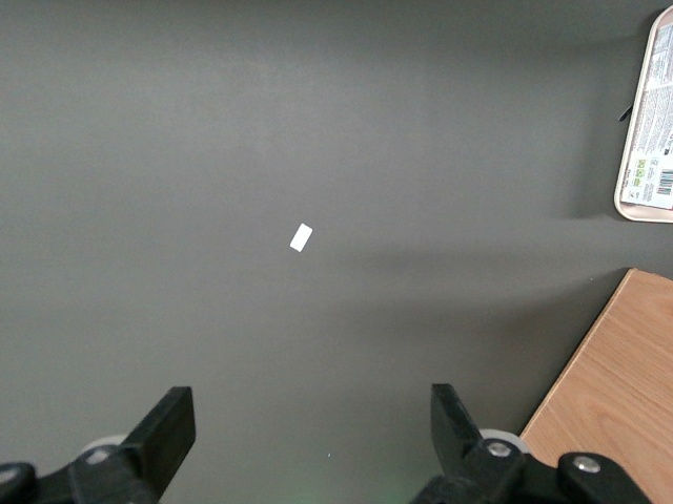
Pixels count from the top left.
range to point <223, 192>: 0.549 m
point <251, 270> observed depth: 0.578 m
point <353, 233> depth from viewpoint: 0.565 m
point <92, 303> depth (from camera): 0.587 m
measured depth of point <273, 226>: 0.562 m
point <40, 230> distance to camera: 0.558 m
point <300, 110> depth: 0.522 m
